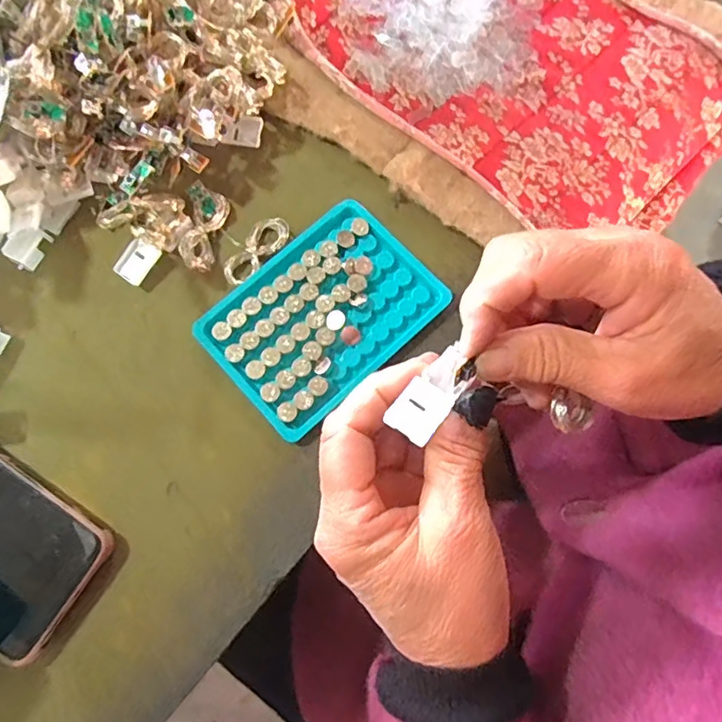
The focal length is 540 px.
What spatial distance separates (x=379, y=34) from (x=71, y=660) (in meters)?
0.42

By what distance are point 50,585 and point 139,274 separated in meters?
0.21

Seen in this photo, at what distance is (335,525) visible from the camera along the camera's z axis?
0.21m

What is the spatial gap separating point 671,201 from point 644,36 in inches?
4.44

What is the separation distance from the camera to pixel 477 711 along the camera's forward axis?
0.660ft

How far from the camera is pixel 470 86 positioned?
0.36 m

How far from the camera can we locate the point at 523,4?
370 mm

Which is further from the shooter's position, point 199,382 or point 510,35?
point 510,35

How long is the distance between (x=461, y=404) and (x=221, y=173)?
0.23m

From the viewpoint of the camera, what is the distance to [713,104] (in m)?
0.36

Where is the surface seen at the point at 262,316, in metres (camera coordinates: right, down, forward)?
(-0.059, -0.027, 0.322)

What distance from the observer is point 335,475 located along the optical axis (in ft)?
0.71

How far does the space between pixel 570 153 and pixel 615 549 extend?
23.8 cm

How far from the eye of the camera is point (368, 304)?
325 mm

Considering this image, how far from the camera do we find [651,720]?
0.20 metres

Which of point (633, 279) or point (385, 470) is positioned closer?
point (633, 279)

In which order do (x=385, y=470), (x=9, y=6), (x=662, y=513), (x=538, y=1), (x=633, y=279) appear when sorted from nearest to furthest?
1. (x=633, y=279)
2. (x=385, y=470)
3. (x=662, y=513)
4. (x=9, y=6)
5. (x=538, y=1)

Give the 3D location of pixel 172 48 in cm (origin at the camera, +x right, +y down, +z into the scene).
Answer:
(-11.5, -19.1, 32.8)

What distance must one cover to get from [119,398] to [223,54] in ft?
0.72

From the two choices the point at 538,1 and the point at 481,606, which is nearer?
the point at 481,606

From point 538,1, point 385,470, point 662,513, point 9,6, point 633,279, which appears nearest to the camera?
point 633,279

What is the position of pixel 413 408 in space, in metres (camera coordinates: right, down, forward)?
(0.021, 0.019, 0.218)

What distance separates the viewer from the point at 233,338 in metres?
0.32
